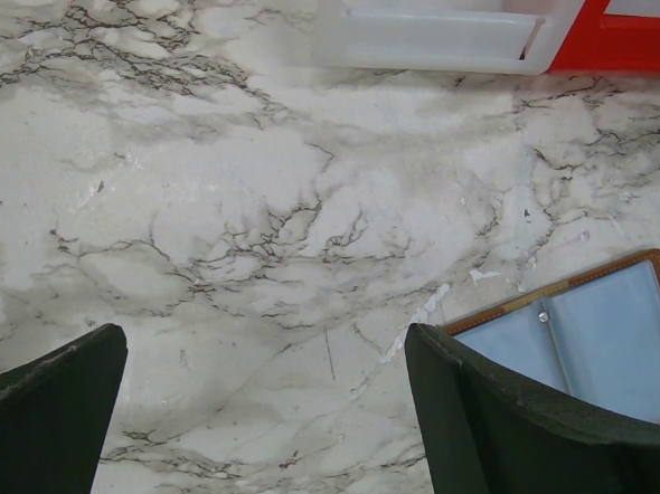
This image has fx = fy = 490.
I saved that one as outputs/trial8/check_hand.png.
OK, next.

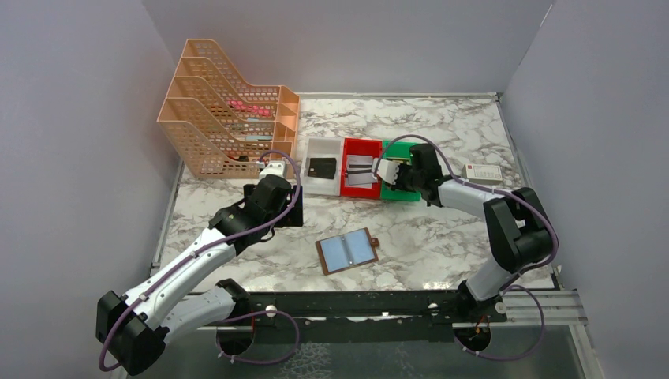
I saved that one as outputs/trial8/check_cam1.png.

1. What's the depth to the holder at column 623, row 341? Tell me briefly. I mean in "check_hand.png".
Close to 28.2 centimeters.
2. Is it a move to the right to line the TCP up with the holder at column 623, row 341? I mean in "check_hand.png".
yes
